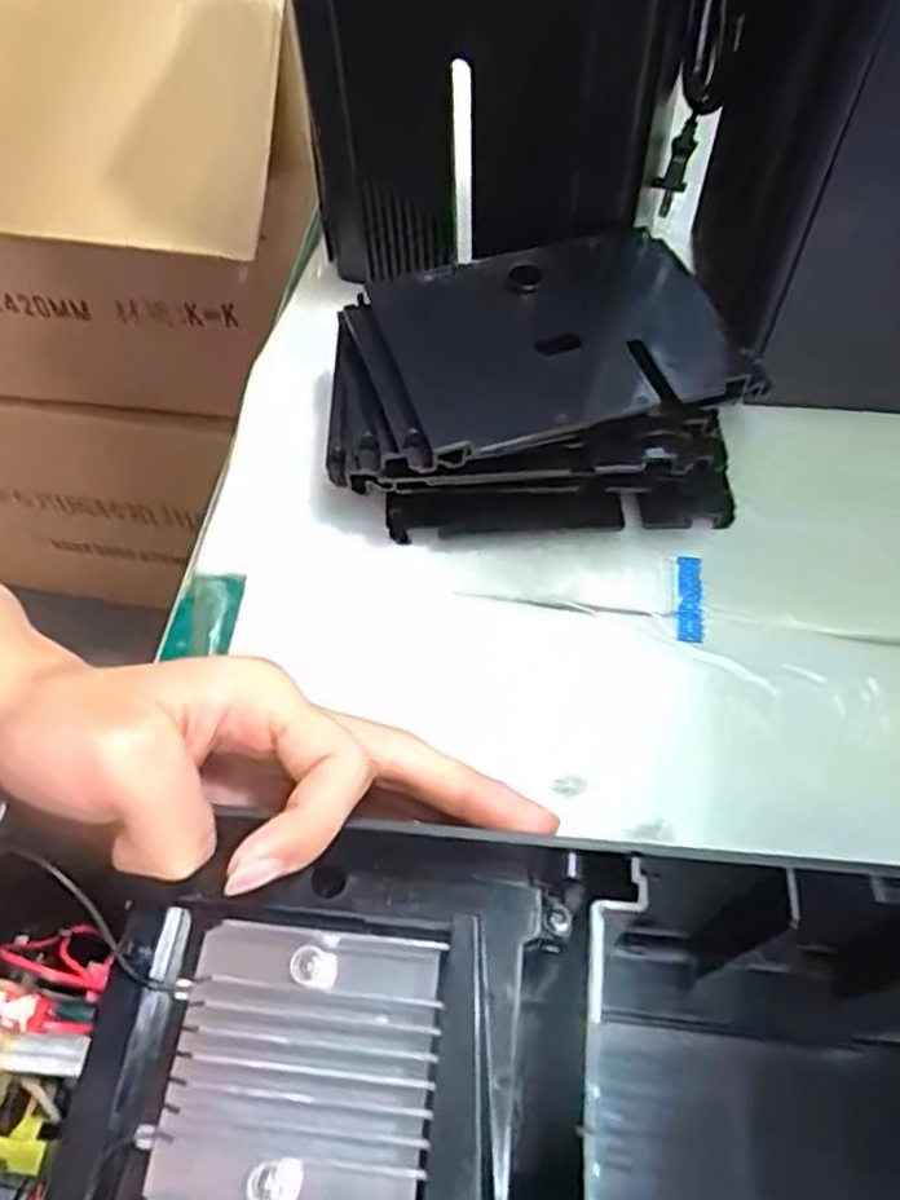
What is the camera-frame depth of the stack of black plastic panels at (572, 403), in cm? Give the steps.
Opposite edges: (331, 384), (767, 384)
Physical span across the line of sight ~ 23.4 cm
Apparent span = 767 - 331 = 436 px
Focal length ~ 810 px
Depth = focal length * physical span / apparent span = 810 * 23.4 / 436 = 43.5 cm
